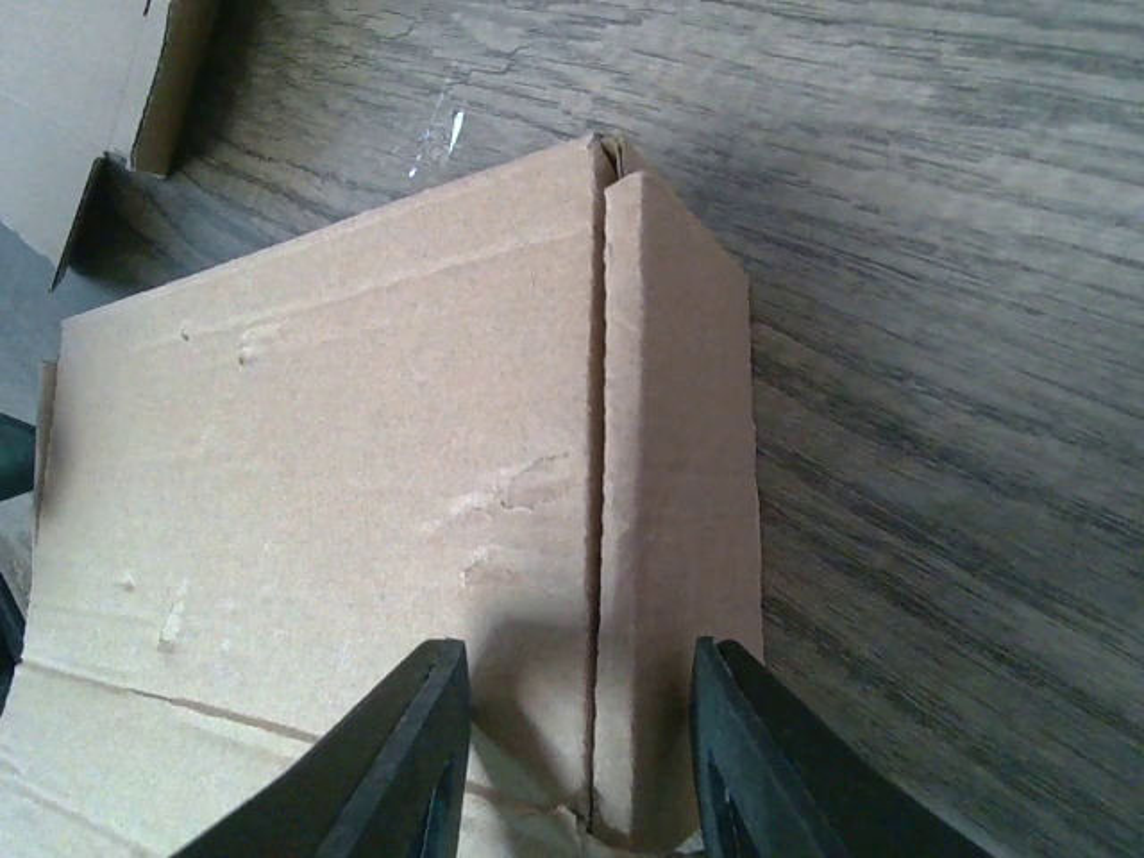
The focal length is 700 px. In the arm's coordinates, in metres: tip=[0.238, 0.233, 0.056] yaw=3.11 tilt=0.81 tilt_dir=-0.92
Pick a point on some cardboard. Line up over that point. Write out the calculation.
Cardboard: at (454, 412)
Going straight down, the gripper lands at: (580, 680)
Offset right in the picture ≈ -0.017 m
Offset up in the picture ≈ 0.037 m
Picture right, in the arm's axes = (cos(yaw), sin(yaw)) = (cos(3.11), sin(3.11)) = (-1.000, 0.032)
Picture up, in the arm's axes = (-sin(yaw), cos(yaw)) = (-0.032, -1.000)
Move = offset right * picture right + offset up * picture up = -0.017 * (-1.000, 0.032) + 0.037 * (-0.032, -1.000) = (0.016, -0.038) m
New position = tip + move = (0.238, 0.233) + (0.016, -0.038) = (0.254, 0.195) m
Length of the move = sqrt(0.016^2 + (-0.038)^2) = 0.041 m
Lined up before the move (within 0.02 m)? 0.041 >= 0.02, so no
